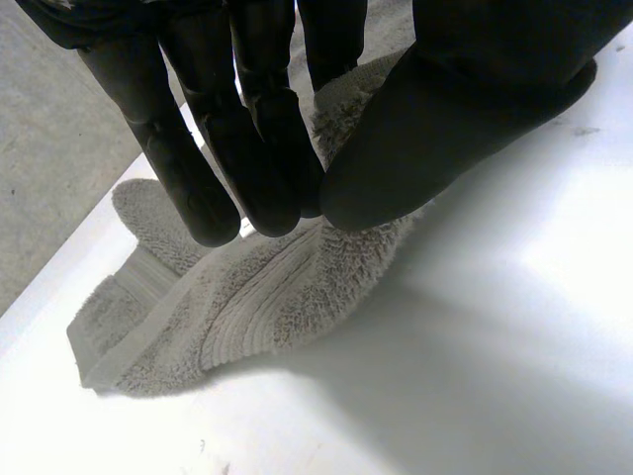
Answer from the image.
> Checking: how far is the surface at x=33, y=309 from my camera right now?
55 centimeters.
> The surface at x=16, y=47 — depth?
56 centimeters.
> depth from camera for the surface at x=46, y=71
58 centimeters.
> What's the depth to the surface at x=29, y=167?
59 centimeters.
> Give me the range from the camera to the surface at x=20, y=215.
59 centimeters.
